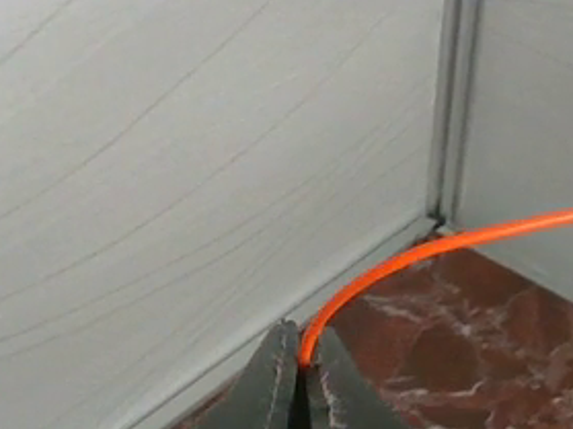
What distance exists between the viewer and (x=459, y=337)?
78.1 cm

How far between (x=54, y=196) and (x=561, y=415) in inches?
18.51

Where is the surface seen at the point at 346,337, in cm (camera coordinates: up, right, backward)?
(-12.2, 5.9, -78.8)

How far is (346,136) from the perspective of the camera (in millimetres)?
771

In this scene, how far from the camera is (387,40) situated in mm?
751

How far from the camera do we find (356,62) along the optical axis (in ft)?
2.397

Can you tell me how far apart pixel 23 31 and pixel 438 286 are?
0.509 m

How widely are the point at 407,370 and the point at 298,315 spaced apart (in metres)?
0.138

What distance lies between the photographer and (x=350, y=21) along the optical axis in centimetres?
70.1

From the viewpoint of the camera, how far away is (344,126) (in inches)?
29.96

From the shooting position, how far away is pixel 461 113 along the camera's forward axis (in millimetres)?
865

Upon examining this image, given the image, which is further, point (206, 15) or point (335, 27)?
point (335, 27)

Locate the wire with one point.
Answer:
(569, 218)

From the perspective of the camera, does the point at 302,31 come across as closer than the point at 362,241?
Yes

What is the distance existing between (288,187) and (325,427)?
0.649 m

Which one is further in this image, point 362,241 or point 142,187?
point 362,241

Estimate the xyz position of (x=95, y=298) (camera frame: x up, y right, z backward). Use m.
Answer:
(-0.065, -0.147, -0.622)

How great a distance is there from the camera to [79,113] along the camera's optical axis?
0.537 meters
